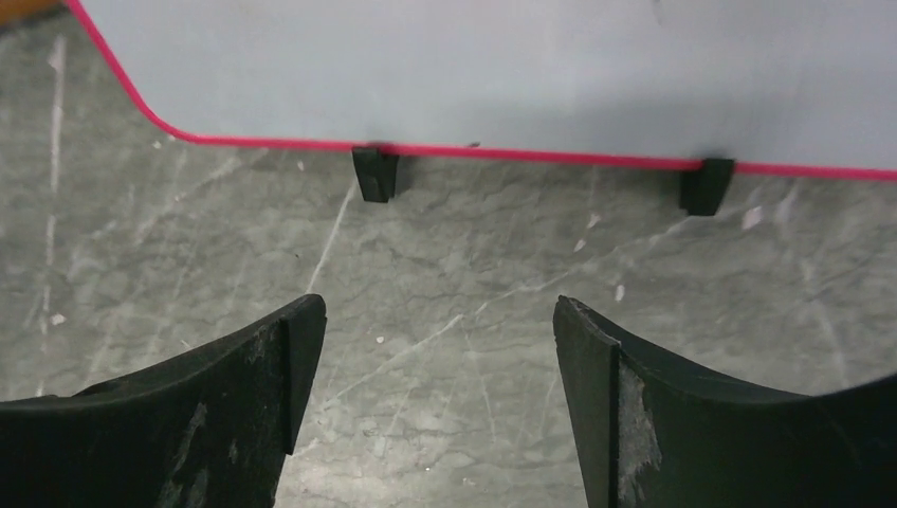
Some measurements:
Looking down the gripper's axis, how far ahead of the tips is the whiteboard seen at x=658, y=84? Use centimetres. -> 8.4 cm.
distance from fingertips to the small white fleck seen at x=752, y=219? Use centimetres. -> 17.8 cm.
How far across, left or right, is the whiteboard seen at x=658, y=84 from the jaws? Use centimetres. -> Right: 8.5 cm.
